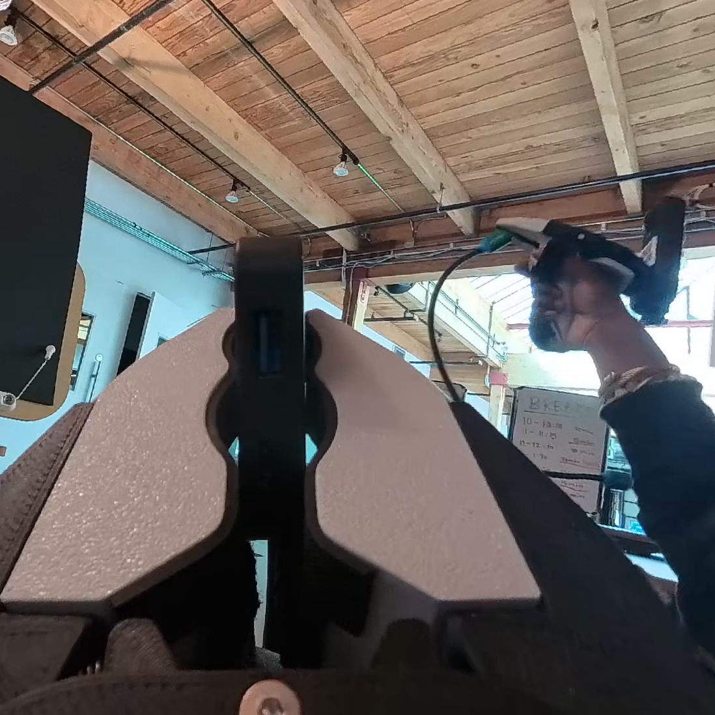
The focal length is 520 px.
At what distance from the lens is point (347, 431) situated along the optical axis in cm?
8.9

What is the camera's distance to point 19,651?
5.3 cm

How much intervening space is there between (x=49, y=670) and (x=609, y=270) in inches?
23.25

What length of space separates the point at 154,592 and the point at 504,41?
12.339 feet

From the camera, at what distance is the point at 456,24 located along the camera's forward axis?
311.4 cm

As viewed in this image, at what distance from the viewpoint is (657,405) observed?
47.0cm

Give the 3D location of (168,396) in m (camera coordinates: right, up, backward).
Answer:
(-0.035, -0.007, -0.091)

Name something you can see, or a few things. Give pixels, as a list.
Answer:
- green-tipped hdmi cable (501, 239)

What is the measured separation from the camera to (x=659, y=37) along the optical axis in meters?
3.13

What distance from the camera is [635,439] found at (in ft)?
1.55

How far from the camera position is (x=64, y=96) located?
3.98 meters

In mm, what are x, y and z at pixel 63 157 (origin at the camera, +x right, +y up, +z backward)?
(-422, 284, -684)

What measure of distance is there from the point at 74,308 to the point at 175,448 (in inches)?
25.93

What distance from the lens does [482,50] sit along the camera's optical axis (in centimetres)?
329.2
